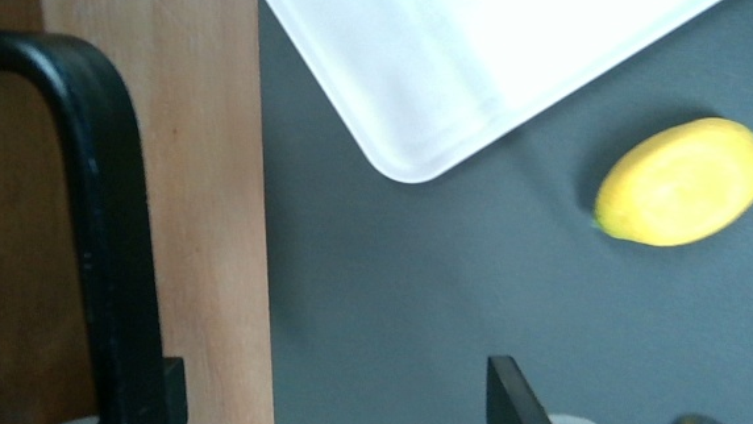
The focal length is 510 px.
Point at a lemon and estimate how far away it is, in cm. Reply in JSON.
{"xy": [690, 178], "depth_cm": 25.4}
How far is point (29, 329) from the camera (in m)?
0.116
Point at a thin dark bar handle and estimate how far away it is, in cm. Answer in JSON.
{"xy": [78, 82], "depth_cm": 8.6}
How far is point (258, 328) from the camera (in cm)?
18.8
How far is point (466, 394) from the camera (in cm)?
37.7
